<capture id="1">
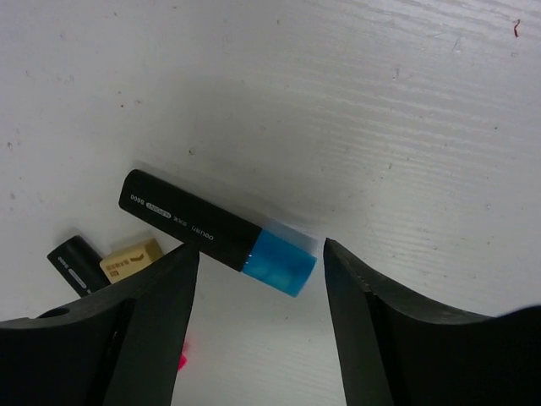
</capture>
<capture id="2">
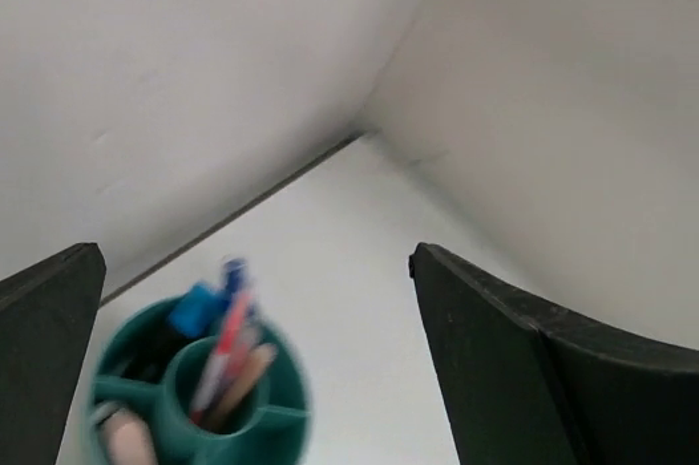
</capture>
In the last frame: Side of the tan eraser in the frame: left.
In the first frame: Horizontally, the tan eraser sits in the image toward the left.
